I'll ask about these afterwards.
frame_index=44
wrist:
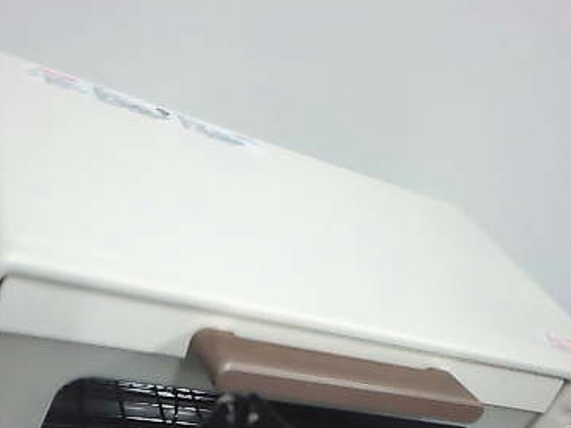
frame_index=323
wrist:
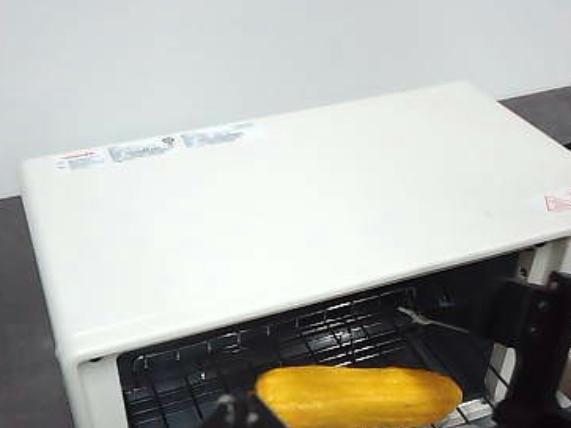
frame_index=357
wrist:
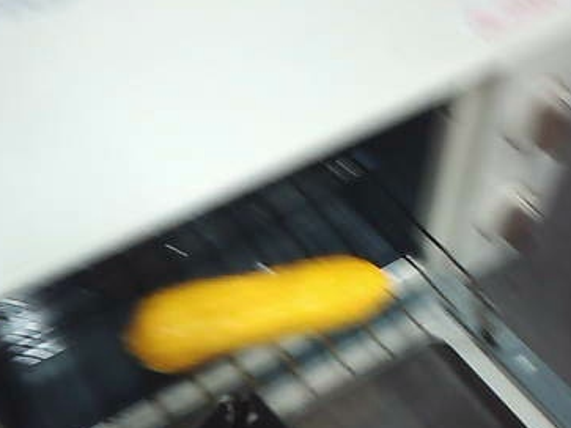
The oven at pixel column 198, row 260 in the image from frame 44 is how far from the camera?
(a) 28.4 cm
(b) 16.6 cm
(a) 28.4 cm
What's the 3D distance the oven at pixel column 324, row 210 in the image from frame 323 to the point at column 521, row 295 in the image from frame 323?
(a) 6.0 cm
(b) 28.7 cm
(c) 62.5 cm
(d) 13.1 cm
(d) 13.1 cm
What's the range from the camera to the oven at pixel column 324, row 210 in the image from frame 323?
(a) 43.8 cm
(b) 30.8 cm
(a) 43.8 cm
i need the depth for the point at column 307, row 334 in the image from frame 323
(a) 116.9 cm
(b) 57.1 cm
(b) 57.1 cm
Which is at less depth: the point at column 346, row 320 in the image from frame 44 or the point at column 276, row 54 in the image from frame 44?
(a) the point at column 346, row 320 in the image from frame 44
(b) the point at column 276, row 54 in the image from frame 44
(a) the point at column 346, row 320 in the image from frame 44
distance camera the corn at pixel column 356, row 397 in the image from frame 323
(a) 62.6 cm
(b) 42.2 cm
(b) 42.2 cm
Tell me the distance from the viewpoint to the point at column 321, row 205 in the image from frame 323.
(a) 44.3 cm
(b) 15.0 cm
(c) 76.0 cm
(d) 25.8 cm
(a) 44.3 cm
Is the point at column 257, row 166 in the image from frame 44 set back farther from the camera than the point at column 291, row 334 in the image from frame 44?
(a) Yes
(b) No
(a) Yes
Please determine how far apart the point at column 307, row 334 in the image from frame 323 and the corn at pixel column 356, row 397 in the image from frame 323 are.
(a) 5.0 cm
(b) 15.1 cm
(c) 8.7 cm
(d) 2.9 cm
(b) 15.1 cm
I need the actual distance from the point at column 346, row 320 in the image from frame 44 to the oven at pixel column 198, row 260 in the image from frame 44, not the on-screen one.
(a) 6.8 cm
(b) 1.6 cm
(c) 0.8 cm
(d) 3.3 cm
(a) 6.8 cm
